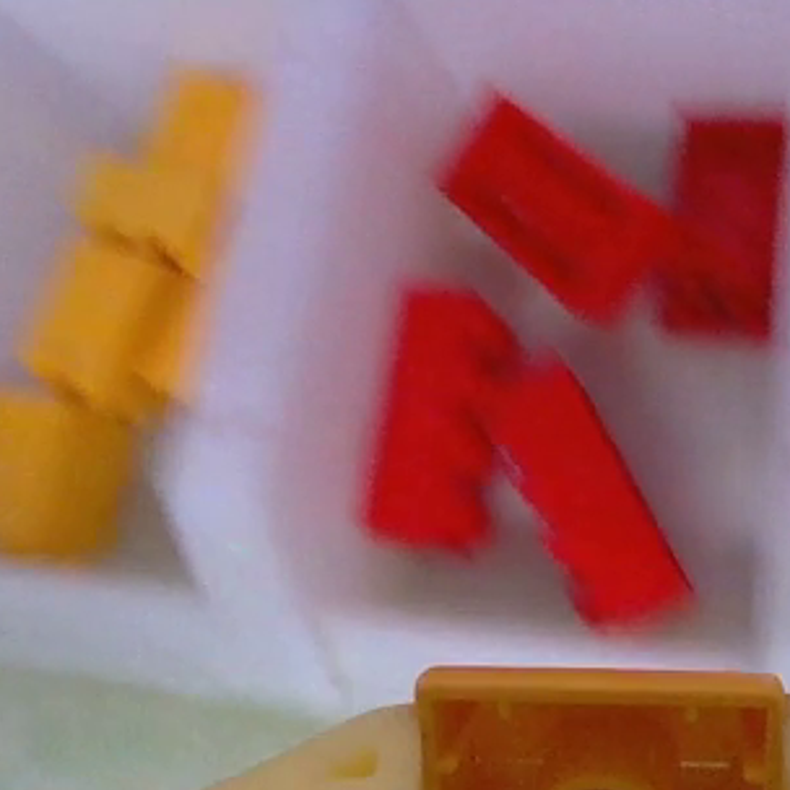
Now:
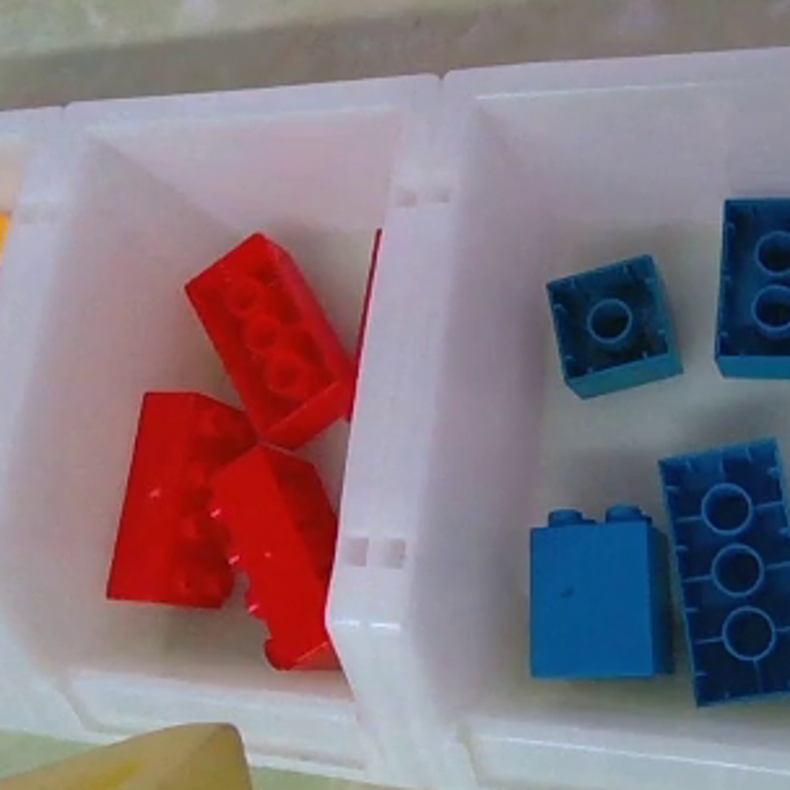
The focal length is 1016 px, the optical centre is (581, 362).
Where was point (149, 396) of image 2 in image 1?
[411, 289]
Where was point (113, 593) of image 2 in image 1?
[373, 524]
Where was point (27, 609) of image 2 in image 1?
[292, 538]
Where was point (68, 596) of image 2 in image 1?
[325, 527]
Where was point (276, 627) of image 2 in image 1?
[586, 575]
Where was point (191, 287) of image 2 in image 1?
[442, 163]
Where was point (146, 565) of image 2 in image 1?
[412, 491]
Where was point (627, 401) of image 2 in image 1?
out of view
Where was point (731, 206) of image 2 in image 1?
out of view
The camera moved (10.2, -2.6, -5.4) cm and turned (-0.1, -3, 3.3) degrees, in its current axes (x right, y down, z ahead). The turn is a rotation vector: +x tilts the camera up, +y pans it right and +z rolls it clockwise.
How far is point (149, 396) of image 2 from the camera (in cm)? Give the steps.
Same point in image 1: (411, 289)
Lens distortion: small
With the camera's turn undone = (411, 289) rotated by (0.1, 3, -3.3) degrees = (461, 296)
Disparity in x = 461 - 149 = 312 px
Pixels from centre = 461 - 581 = -120 px
Depth = (focal length * move right - pixels from centre * move ahead) / disparity = (1016 * 10.2 - (-120) * (-5.4)) / 312 = (10363.2 - 648) / 312 = 9715.2 / 312 = 31.1 cm
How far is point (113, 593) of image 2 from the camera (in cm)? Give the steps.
Same point in image 1: (373, 524)
Lens distortion: small
With the camera's turn undone = (373, 524) rotated by (0.1, 3, -3.3) degrees = (437, 531)
Disparity in x = 437 - 113 = 324 px
Pixels from centre = 437 - 581 = -144 px
Depth = (focal length * move right - pixels from centre * move ahead) / disparity = (1016 * 10.2 - (-144) * (-5.4)) / 324 = (10363.2 - 777.6) / 324 = 9585.6 / 324 = 29.6 cm
